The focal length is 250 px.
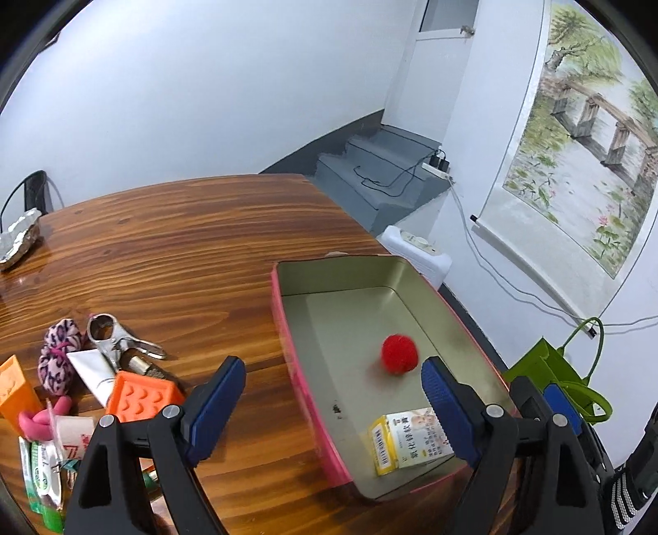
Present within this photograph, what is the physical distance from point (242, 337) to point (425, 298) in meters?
0.217

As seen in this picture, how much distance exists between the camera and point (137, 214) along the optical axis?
388 mm

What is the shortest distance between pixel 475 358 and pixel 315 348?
6.67 inches

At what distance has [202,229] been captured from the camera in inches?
15.21

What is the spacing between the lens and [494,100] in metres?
0.783

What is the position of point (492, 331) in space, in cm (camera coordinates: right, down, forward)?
(78.5, 20.7, 105.5)

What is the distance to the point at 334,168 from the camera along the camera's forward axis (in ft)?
5.166

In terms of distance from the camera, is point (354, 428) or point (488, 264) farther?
point (488, 264)

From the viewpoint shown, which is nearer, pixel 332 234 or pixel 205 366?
pixel 205 366

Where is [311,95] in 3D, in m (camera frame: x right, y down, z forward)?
(-0.151, -1.354, 1.385)

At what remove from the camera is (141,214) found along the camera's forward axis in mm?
391

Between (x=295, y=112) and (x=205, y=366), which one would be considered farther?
(x=295, y=112)

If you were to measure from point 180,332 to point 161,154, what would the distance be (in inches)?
67.21

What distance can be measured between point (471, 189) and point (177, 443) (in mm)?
1380

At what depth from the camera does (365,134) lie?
1.743 meters

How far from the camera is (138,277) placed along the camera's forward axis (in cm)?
27.3

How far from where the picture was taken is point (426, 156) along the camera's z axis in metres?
1.299

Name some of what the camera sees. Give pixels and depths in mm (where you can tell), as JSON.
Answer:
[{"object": "green felt bag", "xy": [551, 371]}, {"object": "red pompom", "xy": [399, 354], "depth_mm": 238}, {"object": "crumpled foil tray", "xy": [19, 239]}, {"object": "yellow-and-white medicine box", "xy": [407, 440], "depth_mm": 153}, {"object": "white tube", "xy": [93, 371]}, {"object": "pink patterned pouch", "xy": [60, 354]}]
